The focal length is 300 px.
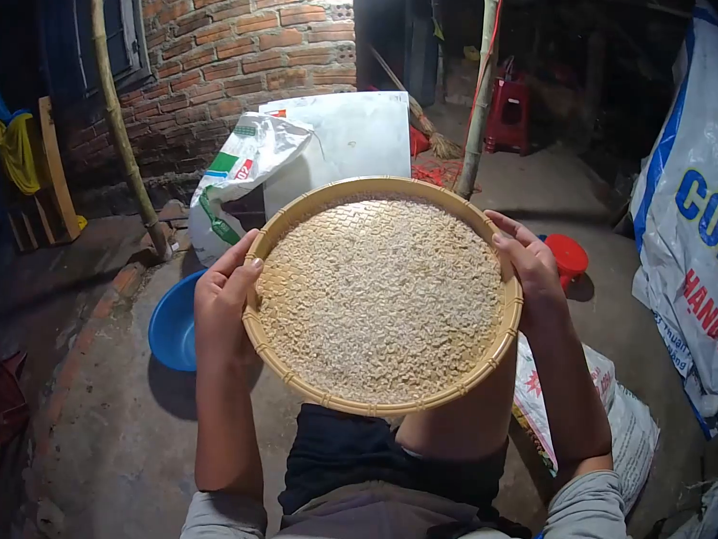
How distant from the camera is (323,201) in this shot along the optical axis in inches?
13.88

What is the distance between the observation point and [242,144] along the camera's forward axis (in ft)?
3.36

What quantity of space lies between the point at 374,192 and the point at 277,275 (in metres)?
0.16

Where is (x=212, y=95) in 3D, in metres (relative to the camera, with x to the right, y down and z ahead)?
(-0.654, -0.798, 1.052)

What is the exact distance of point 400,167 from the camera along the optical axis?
3.605 feet

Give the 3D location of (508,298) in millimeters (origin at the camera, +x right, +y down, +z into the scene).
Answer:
(144, 28, 257)

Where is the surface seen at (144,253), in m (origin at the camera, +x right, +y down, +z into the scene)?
(-0.982, -0.077, 1.097)

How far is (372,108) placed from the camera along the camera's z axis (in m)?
1.06

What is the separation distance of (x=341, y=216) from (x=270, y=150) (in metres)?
0.75

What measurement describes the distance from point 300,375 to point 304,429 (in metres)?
0.31

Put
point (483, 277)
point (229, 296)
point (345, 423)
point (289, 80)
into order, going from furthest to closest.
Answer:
1. point (289, 80)
2. point (345, 423)
3. point (483, 277)
4. point (229, 296)

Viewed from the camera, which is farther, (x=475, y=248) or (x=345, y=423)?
(x=345, y=423)

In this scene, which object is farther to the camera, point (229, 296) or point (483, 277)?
point (483, 277)

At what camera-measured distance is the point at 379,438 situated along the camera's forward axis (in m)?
0.42

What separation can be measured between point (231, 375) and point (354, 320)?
124 millimetres

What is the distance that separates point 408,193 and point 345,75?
955 millimetres

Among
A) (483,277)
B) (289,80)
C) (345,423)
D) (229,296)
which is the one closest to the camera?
(229,296)

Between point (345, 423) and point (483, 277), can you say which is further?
point (345, 423)

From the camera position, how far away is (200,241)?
3.309 feet

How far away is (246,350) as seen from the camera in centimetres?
25.6

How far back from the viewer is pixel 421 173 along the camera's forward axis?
1519mm

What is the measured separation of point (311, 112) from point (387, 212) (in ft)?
3.12

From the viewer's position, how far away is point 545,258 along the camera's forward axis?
25.0 centimetres
